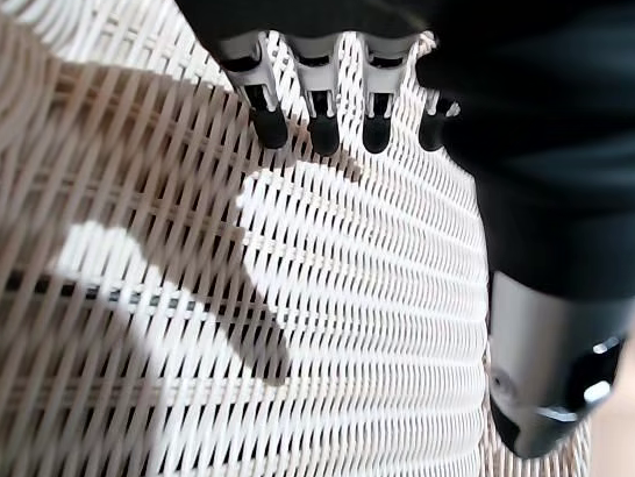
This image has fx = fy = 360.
Operator: Estimate depth: the point at (279, 324). Measure in centimeters.
Robot: It's 13.9 centimeters away.
Operator: If you measured straight from the point at (279, 324) to the point at (180, 311) with a ruler, what would you get (centimeters)?
Robot: I get 3.8 centimeters.
Operator: How far does the point at (373, 92) lie from the point of view of this shot (centimeters)?
Robot: Estimated at 11.7 centimeters.
Operator: How far into the scene is the point at (355, 205), counting from the camera (centimeters)?
Robot: It's roughly 17.3 centimeters from the lens.
